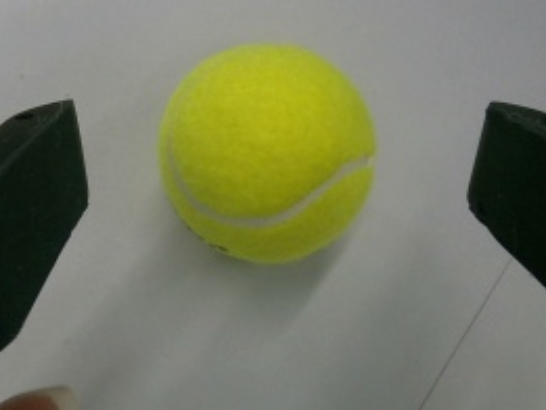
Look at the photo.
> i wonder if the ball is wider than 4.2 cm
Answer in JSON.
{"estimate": true}
